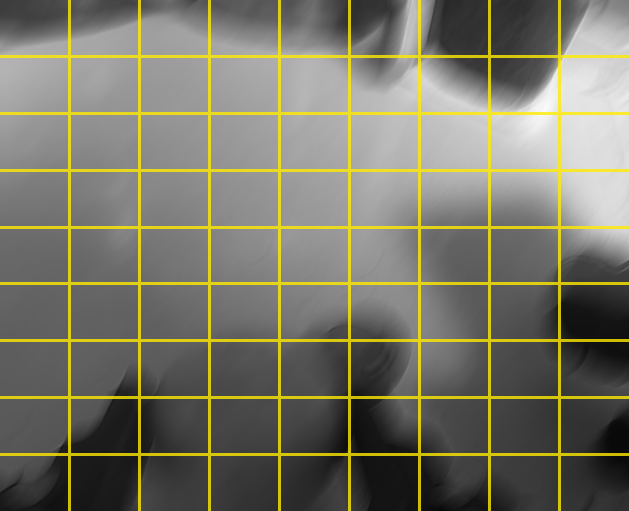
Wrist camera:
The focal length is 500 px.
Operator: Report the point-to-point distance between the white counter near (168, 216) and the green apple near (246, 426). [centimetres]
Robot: That's roughly 12.4 centimetres.
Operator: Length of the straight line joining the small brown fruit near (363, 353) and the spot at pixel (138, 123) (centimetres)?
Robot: I'd say 16.9 centimetres.
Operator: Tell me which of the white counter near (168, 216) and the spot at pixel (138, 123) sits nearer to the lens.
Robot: Going with the white counter near (168, 216).
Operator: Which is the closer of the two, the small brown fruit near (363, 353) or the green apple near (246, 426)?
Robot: That would be the green apple.
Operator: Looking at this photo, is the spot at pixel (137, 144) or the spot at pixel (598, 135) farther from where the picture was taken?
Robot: Probably the spot at pixel (598, 135).
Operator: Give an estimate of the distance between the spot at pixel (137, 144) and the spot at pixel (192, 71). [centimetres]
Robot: ~7.7 centimetres
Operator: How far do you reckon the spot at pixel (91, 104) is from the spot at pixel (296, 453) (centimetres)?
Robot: Around 22.7 centimetres, point to point.
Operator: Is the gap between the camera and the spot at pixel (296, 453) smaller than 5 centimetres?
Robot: no
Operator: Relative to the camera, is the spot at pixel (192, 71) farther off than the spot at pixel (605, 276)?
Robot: yes
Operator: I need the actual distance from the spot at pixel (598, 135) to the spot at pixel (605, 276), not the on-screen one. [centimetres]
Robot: Close to 20.7 centimetres.
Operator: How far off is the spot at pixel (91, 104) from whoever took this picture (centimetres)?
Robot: Depth: 24.6 centimetres.
